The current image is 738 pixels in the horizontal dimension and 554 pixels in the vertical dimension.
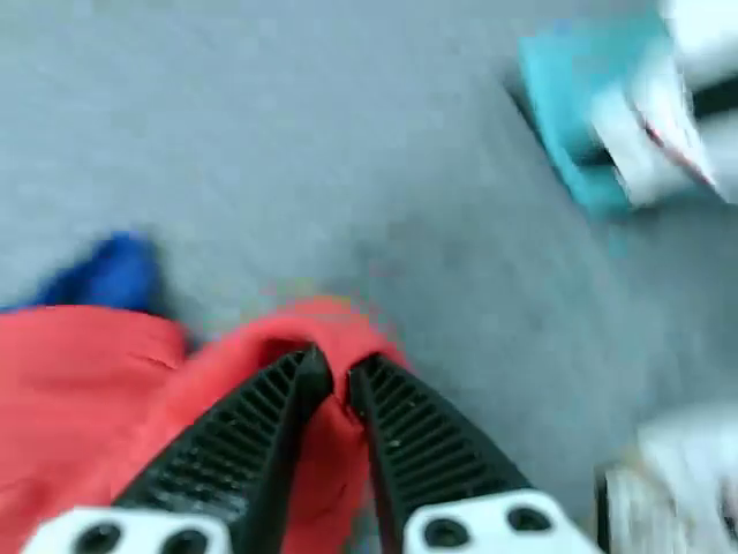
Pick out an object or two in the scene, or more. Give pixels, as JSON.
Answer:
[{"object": "red shirt", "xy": [93, 382]}, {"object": "blue garment", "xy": [105, 271]}]

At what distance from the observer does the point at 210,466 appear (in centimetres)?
8.9

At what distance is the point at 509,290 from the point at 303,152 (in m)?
0.179

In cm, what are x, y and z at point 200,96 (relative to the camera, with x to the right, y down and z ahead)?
(-12.2, -13.7, 41.3)

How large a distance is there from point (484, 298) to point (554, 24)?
24.1 centimetres

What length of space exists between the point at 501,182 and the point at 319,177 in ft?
0.432

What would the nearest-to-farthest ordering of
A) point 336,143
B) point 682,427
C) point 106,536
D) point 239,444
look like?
point 106,536 < point 239,444 < point 682,427 < point 336,143

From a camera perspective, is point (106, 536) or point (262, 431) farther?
point (262, 431)

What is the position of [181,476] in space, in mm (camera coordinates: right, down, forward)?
(-29, 34, 87)

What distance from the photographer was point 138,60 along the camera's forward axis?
426 millimetres

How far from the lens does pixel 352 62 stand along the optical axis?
0.421m

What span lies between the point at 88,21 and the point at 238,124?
16.8 cm

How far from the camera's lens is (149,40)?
433mm

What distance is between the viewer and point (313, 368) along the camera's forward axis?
0.398 ft

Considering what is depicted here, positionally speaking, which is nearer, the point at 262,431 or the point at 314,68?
the point at 262,431

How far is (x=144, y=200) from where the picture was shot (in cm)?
38.0

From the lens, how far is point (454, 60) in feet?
1.374

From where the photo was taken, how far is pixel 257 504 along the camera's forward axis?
0.082m
